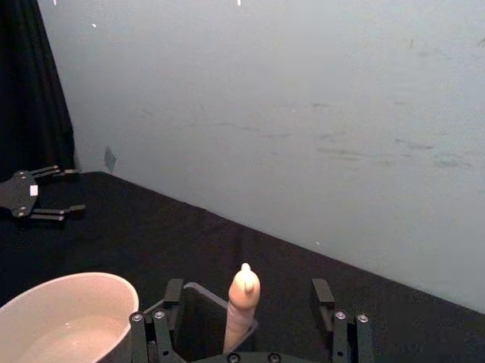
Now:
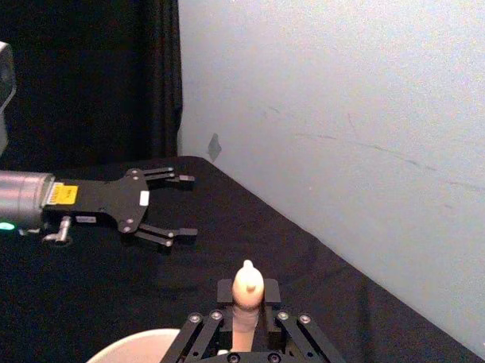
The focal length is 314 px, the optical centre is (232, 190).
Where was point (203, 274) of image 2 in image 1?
[105, 255]
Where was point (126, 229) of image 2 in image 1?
[20, 214]
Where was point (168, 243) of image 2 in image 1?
[61, 218]
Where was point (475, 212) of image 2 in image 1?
[288, 153]
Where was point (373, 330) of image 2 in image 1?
[244, 257]
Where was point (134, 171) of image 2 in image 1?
[21, 173]
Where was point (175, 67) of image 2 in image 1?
[56, 91]
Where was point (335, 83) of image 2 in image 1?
[185, 81]
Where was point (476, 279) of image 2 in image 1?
[302, 200]
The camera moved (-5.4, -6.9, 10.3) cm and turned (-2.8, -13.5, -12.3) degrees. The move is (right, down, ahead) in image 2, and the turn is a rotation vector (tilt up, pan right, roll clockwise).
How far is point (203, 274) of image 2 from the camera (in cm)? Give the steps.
Same point in image 1: (105, 255)
Lens distortion: small
With the camera's turn undone = (105, 255) rotated by (2.8, 13.5, 12.3) degrees = (177, 217)
Disparity in y = 217 - 274 = -57 px
Pixels from centre = 217 - 190 = 27 px
Depth = (focal length * move down - pixels from centre * move ahead) / disparity = (314 * (-6.9) - 27 * 10.3) / (-57) = (-2166.6 - 278.1) / (-57) = -2444.7 / (-57) = 42.9 cm
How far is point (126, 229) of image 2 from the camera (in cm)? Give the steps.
Same point in image 1: (20, 214)
Lens distortion: small
With the camera's turn undone = (20, 214) rotated by (2.8, 13.5, 12.3) degrees = (115, 164)
Disparity in y = 164 - 229 = -65 px
Pixels from centre = 164 - 190 = -26 px
Depth = (focal length * move down - pixels from centre * move ahead) / disparity = (314 * (-6.9) - (-26) * 10.3) / (-65) = (-2166.6 - (-267.8)) / (-65) = -1898.8 / (-65) = 29.2 cm
